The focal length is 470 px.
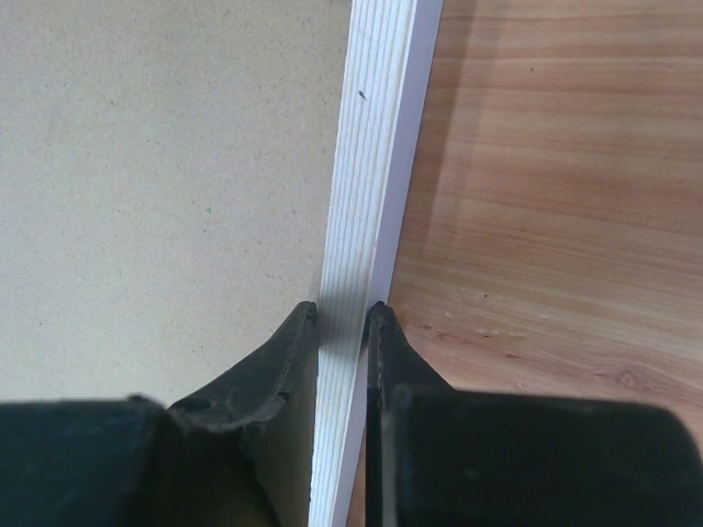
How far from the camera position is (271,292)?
0.172 m

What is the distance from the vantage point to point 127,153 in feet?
0.570

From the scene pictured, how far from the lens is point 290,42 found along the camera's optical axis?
0.442 feet

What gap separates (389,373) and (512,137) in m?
0.071

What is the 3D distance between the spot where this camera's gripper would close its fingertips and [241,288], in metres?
0.046

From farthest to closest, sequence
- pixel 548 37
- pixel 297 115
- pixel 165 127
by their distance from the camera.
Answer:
pixel 165 127
pixel 297 115
pixel 548 37

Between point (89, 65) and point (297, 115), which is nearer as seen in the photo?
point (297, 115)

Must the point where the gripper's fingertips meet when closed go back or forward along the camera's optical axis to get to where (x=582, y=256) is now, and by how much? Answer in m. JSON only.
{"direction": "back", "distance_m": 0.024}

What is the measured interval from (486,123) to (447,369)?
0.079 meters

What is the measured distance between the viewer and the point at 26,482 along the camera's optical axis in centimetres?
3.1

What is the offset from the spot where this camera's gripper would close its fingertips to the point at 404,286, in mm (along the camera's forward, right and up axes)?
(1, 21, 10)

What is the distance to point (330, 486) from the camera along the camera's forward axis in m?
0.169

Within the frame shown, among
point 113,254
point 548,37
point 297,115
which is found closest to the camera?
point 548,37

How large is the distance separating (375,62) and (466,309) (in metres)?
0.076

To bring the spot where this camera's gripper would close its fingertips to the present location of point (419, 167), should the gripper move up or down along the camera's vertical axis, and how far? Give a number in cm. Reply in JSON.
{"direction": "up", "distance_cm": 4.5}

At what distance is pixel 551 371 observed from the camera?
0.141 metres

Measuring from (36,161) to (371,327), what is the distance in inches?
6.49

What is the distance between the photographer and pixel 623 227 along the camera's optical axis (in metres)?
0.118

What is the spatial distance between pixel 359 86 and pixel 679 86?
0.074m

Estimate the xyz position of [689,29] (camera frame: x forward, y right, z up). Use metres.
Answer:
(0.099, 0.073, 0.050)

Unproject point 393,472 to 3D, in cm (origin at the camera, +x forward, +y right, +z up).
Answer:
(3.2, 0.3, -1.4)

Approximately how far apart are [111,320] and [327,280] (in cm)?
13.2

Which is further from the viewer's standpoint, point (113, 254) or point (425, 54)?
point (113, 254)

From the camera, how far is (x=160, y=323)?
0.665 feet

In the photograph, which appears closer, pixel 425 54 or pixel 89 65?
pixel 425 54

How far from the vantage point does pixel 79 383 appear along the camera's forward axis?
25.5 centimetres

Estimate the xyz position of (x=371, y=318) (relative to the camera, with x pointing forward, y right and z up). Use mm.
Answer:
(133, 6, -16)
